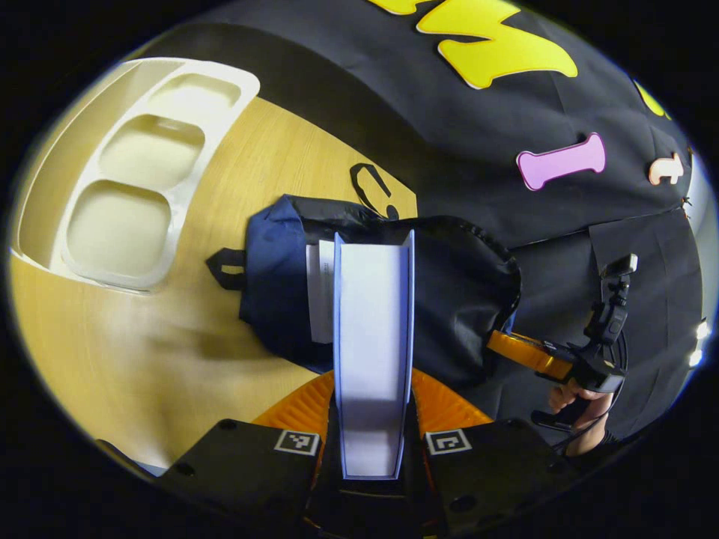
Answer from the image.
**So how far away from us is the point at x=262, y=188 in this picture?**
14.3 inches or so.

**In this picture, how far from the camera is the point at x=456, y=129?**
The camera is 16.2 inches from the point at x=456, y=129.

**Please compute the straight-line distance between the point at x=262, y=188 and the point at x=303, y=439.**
It's about 15.8 inches.

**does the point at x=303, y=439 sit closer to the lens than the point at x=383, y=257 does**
Yes.

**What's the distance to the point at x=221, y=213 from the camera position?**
It's 11.9 inches away.

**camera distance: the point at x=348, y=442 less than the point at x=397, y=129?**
Yes.

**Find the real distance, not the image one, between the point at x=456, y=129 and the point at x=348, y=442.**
That's roughly 23.5 inches.

